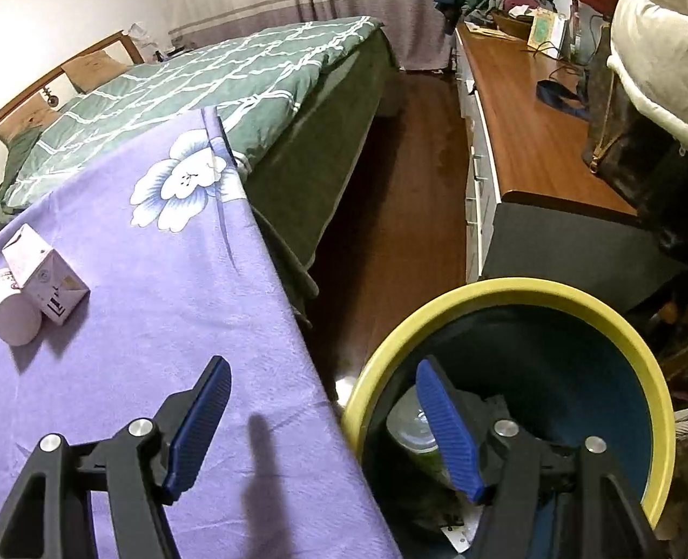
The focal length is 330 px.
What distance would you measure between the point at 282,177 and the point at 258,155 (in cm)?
9.2

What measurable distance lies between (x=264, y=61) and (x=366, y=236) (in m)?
0.832

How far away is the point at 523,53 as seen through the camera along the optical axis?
0.943 metres

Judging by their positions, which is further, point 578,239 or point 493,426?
point 578,239

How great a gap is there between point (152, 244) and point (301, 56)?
1116 mm

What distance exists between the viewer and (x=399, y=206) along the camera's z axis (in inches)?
53.65

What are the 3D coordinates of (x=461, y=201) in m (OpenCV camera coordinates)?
(0.509, -0.331, 1.337)

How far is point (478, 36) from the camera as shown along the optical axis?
1.125 m

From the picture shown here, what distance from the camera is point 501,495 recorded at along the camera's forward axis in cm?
5.1

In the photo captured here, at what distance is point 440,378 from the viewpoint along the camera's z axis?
0.316 ft

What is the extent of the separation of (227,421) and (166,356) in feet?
0.179

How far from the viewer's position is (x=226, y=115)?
73.4 centimetres

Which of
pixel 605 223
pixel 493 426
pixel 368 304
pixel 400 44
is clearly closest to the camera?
pixel 493 426

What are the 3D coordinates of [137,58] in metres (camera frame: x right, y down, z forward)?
(-1.749, -1.938, 1.980)

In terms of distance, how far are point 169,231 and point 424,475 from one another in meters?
0.284

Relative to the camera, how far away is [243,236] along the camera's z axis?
20.1 cm

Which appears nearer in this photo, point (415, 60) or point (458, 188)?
point (458, 188)

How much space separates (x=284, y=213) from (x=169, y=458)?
2.312ft

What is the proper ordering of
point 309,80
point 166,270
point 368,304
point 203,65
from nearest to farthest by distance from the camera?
point 166,270, point 309,80, point 368,304, point 203,65

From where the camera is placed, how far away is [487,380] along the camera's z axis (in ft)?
0.835

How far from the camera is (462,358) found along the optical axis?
235mm

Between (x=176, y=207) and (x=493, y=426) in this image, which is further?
(x=176, y=207)

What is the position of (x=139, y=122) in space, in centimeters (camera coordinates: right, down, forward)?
(-76.1, -59.8, 97.5)
